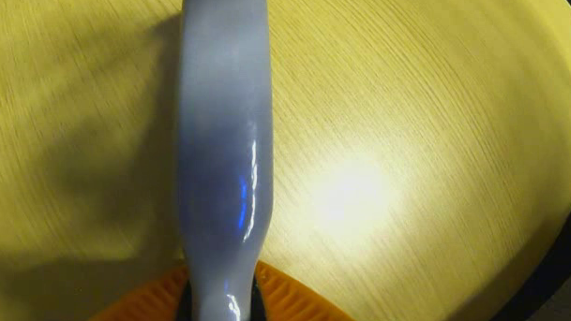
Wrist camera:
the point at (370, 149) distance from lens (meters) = 0.164
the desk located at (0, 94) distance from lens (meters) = 0.111
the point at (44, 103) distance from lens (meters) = 0.120
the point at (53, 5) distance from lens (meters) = 0.120
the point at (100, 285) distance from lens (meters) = 0.125
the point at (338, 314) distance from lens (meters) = 0.089
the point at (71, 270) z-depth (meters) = 0.121
